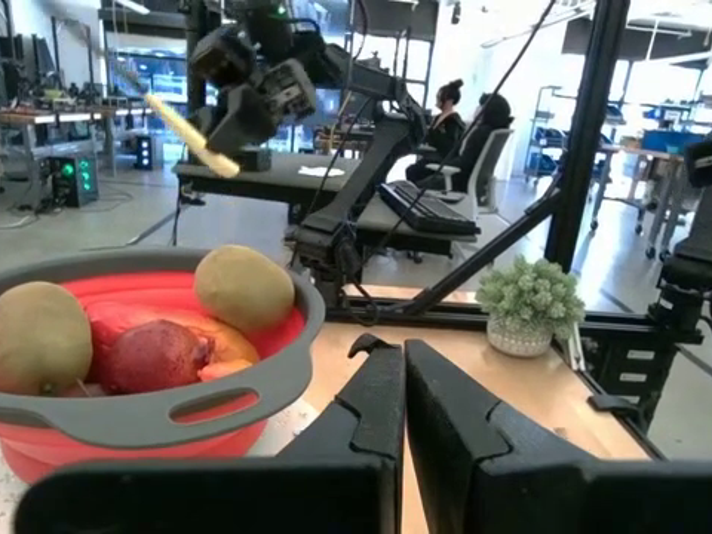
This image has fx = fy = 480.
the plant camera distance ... 0.65 metres
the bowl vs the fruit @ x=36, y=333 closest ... The bowl
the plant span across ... 0.14 metres
